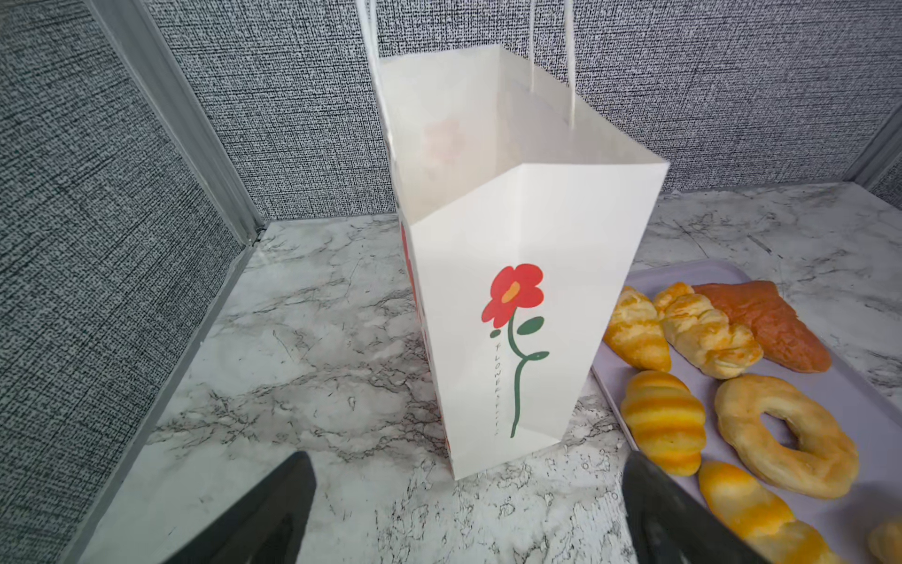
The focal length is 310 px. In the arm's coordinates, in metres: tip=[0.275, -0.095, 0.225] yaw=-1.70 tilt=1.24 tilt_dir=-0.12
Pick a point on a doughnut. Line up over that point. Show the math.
Doughnut: pixel (815, 471)
Spot straight below the gripper: below the image
Gap right in the image ≈ 0.293 m
Gap up in the image ≈ 0.050 m
Image right, in the arm's axes = (cos(yaw), sin(yaw)) = (cos(-1.70), sin(-1.70)) = (-0.129, -0.992)
Image up, in the arm's axes = (-sin(yaw), cos(yaw)) = (0.992, -0.129)
Move = gap right × image right + gap up × image up = 0.293 × (-0.129, -0.992) + 0.050 × (0.992, -0.129) = (0.012, -0.297) m
Target = tip + move = (0.275, -0.095) + (0.012, -0.297) = (0.287, -0.392) m
Distance to move = √(0.012² + (-0.297)²) = 0.297 m
Lined up to begin with (within 0.02 m)? 0.297 ≥ 0.02, so no
